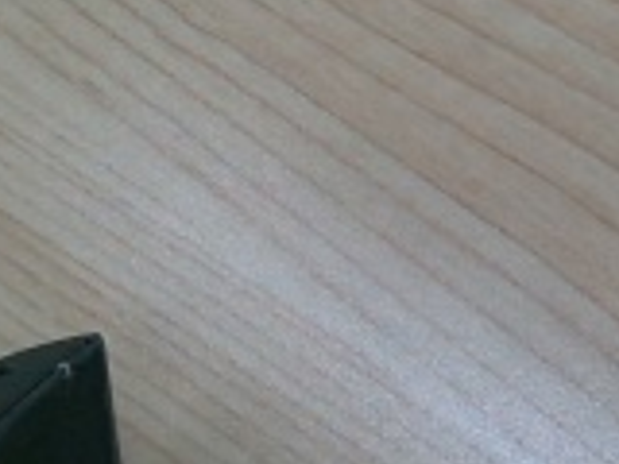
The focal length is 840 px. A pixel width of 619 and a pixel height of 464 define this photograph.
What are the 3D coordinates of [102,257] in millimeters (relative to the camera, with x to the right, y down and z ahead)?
(-27, 4, 119)

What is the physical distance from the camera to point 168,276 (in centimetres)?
11.6

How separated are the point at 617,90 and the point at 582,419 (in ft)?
0.170

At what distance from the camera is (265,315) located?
110 mm

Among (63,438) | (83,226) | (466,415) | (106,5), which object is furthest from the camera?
(106,5)

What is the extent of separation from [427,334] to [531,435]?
0.018m

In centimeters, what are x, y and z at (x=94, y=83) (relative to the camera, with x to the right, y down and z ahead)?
(-3.1, -2.2, 13.6)

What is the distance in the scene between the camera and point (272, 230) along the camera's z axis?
11.7 centimetres

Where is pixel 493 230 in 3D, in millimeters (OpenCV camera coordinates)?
(25, 0, 112)

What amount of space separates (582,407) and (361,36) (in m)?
0.067

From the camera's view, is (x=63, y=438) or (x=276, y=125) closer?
(x=63, y=438)

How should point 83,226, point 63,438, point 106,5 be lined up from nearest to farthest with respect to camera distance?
point 63,438 → point 83,226 → point 106,5

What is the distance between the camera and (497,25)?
13.1 centimetres

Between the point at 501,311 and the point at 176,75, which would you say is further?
the point at 176,75

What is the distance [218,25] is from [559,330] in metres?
0.073

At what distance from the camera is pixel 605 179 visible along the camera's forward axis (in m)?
0.113

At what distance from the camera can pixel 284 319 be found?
11.0 centimetres

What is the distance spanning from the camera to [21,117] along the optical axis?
134 millimetres

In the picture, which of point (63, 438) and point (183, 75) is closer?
point (63, 438)

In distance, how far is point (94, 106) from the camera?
13.3 centimetres

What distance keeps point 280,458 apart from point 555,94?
0.215 ft

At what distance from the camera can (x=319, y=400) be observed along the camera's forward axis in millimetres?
103
